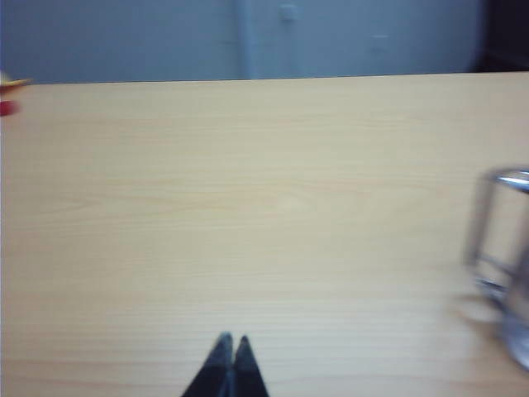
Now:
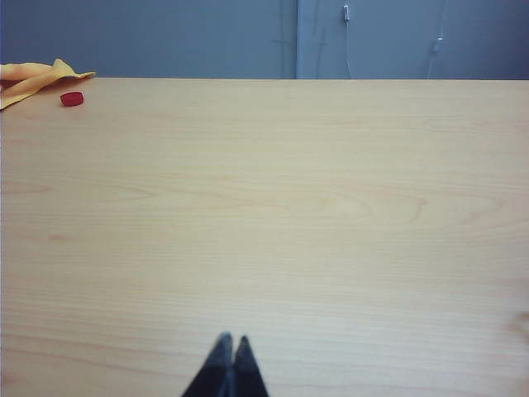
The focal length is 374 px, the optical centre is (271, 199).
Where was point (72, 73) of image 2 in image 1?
[5, 80]
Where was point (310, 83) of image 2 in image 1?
[255, 83]
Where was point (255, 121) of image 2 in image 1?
[201, 124]
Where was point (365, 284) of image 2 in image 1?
[311, 277]
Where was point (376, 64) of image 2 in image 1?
[323, 63]
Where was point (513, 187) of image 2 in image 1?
[444, 176]
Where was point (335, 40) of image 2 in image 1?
[282, 40]
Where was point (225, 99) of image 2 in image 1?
[169, 102]
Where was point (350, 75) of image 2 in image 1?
[299, 74]
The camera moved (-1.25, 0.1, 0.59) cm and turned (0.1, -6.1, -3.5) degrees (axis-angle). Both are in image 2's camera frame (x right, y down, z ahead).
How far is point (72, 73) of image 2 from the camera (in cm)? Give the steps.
In image 1: (5, 80)
Lens distortion: small
Corrected for the turn = (5, 80) rotated by (-0.1, 6.1, 3.5) degrees = (68, 75)
Shift in x = 68 − 72 = -4 px, too small to triangulate
Depth ≈ 69.7 cm
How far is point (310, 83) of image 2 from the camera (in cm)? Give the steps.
In image 1: (255, 83)
Lens distortion: small
Corrected for the turn = (255, 83) rotated by (-0.1, 6.1, 3.5) degrees = (302, 84)
Shift in x = 302 − 310 = -8 px, too small to triangulate
Depth ≈ 65.9 cm
